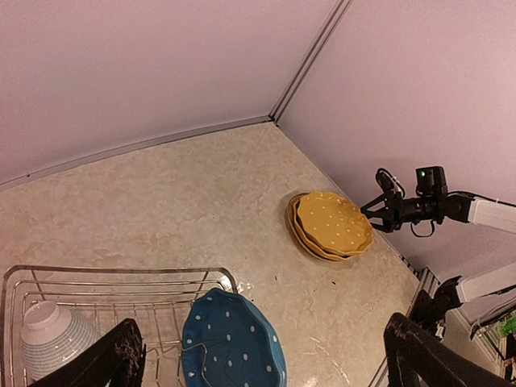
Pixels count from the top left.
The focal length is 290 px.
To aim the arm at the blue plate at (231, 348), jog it 32 mm left and 208 mm down.
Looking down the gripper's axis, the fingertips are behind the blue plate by 128 mm.
